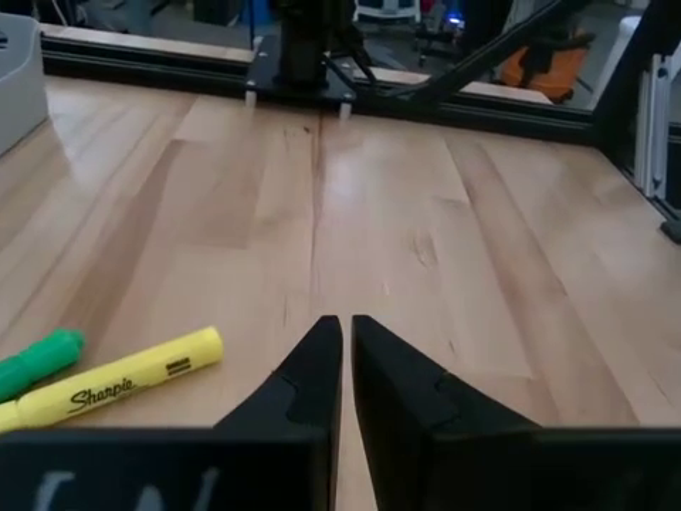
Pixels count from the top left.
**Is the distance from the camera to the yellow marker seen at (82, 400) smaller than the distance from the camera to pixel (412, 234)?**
yep

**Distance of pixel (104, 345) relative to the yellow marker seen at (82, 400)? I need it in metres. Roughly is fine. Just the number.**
0.04

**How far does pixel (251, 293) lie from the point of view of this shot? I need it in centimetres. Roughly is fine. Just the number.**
29

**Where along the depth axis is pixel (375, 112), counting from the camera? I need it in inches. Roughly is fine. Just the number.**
21

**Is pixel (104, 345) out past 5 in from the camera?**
yep

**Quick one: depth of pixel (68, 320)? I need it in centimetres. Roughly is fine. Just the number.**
25

